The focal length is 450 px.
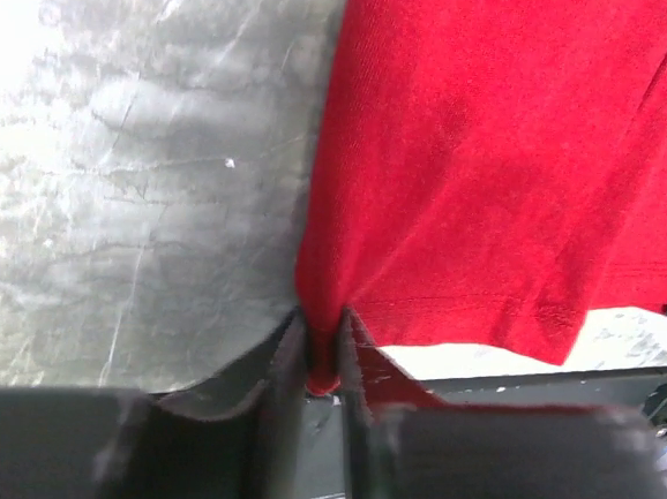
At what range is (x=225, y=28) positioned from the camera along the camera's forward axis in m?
0.100

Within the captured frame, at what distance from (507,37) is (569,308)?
114 millimetres

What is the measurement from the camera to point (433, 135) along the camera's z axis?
0.127m

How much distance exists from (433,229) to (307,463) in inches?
4.73

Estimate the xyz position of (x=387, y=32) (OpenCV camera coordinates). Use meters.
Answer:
(0.013, -0.051, 0.107)

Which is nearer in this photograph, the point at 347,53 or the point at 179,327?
the point at 347,53

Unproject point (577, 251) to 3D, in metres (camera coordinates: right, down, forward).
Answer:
(0.097, 0.001, 0.177)

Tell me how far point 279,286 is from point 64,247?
0.060 metres

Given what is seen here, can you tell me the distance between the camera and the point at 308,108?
0.117 metres

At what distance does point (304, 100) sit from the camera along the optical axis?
0.377 feet

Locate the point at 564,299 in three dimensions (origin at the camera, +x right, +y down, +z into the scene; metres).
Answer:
(0.095, 0.020, 0.182)

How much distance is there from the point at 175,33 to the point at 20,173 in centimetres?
4.5

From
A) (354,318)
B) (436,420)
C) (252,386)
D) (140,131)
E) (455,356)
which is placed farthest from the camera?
(455,356)

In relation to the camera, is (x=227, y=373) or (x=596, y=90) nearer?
(x=227, y=373)

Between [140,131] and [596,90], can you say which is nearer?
[140,131]

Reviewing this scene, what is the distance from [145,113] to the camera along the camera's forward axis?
0.102 metres

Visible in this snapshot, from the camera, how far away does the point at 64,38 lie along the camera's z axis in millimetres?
89

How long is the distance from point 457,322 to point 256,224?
9.0 centimetres

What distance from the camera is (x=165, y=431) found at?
4.0cm

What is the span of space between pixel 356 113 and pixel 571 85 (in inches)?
2.93

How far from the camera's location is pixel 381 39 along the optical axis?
0.107m

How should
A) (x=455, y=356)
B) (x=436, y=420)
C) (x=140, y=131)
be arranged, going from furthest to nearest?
(x=455, y=356), (x=140, y=131), (x=436, y=420)

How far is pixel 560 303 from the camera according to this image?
18.3cm
